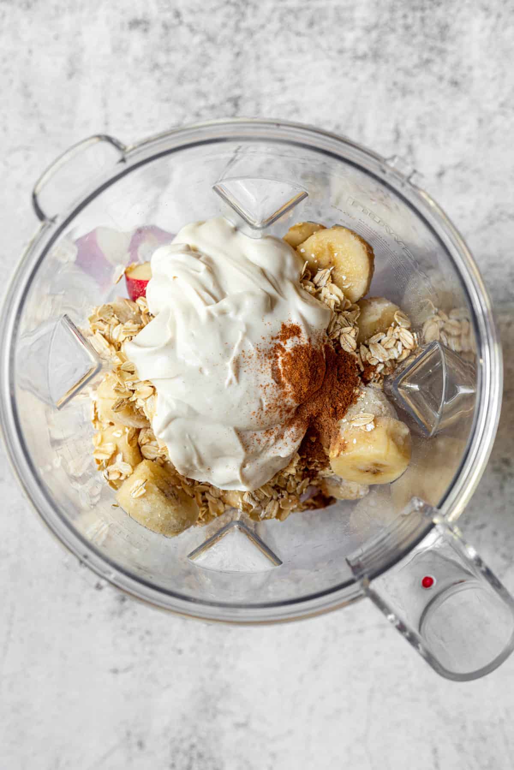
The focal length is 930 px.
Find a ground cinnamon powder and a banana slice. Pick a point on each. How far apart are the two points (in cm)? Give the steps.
Ground cinnamon powder: pixel (314, 388), depth ≈ 32.1 cm
Banana slice: pixel (157, 500), depth ≈ 32.7 cm
Offset across the image ≈ 6.8 cm
Depth offset = 32.7 - 32.1 = 0.6 cm
Distance = √(offset across the image² + depth offset²) = √(6.8² + 0.6²) = 6.8 cm
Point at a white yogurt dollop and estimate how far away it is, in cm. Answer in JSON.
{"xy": [222, 352], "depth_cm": 31.3}
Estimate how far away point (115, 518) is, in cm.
35.3
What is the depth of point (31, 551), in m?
0.42
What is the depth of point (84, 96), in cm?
41.5
